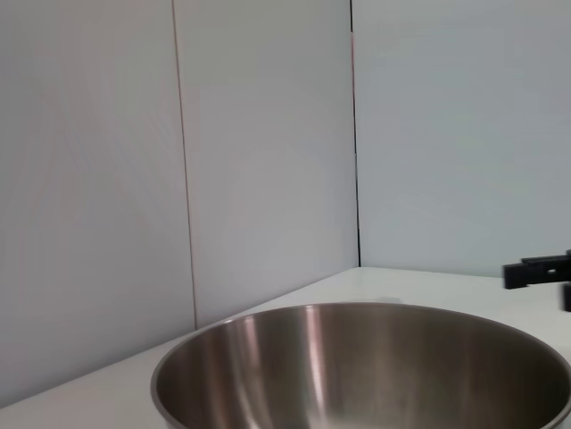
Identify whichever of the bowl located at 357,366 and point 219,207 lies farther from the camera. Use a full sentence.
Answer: Seen from the camera, of the bowl located at 357,366 and point 219,207 the further one is point 219,207.
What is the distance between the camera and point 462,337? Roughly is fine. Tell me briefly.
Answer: Point 462,337 sits 362 mm from the camera.
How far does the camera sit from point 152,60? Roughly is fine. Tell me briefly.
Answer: The z-distance from the camera to point 152,60 is 603 mm.
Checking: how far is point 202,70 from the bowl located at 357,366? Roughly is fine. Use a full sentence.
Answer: The distance separating point 202,70 and the bowl located at 357,366 is roughly 419 mm.
